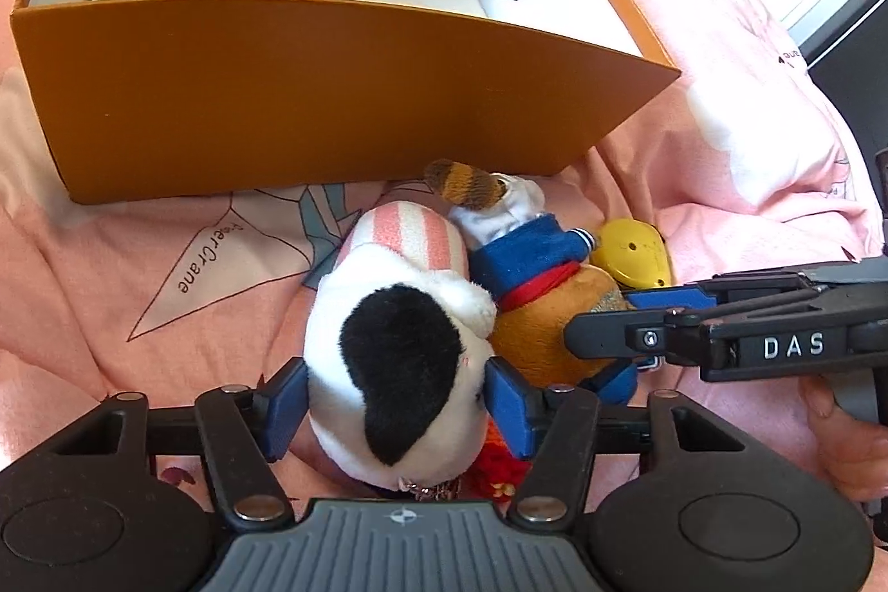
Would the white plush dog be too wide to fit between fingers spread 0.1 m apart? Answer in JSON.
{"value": false}
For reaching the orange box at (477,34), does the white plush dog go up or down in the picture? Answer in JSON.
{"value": "up"}
